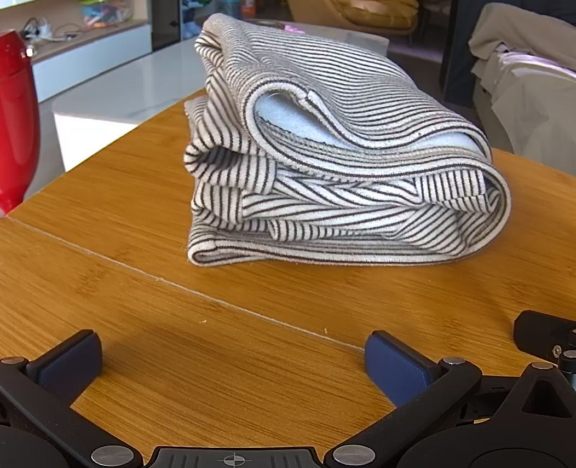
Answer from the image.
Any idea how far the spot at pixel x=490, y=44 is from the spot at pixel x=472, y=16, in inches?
Just about 11.3 in.
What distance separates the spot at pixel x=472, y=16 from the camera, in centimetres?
177.6 cm from the camera.
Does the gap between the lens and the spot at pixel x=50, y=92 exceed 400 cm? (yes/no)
No
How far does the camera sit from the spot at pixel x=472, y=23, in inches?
70.7 in or so.
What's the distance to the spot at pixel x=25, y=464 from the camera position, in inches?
The depth is 1.9 in.
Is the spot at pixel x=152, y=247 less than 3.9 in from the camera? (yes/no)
No
